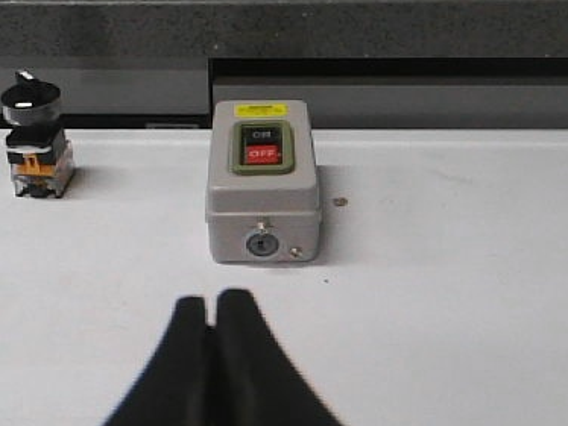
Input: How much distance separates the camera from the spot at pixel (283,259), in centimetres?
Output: 39.4
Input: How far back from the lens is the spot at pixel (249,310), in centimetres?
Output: 10.6
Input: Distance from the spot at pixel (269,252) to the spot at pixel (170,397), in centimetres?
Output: 30.7
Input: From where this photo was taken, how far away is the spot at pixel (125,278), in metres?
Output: 0.388
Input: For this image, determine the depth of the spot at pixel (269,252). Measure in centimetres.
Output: 39.0
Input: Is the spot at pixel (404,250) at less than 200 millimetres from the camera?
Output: no
